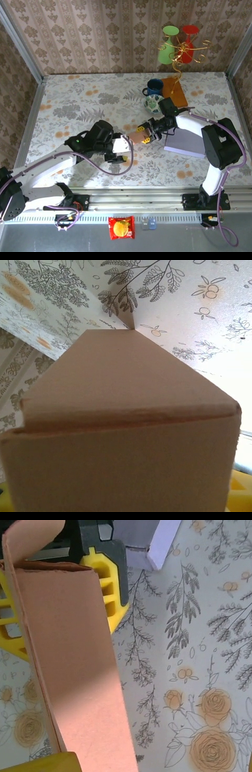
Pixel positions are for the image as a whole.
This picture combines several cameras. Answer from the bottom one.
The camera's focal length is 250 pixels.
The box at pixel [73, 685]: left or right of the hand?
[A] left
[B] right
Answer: A
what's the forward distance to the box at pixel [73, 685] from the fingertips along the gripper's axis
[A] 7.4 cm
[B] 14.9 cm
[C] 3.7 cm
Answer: C
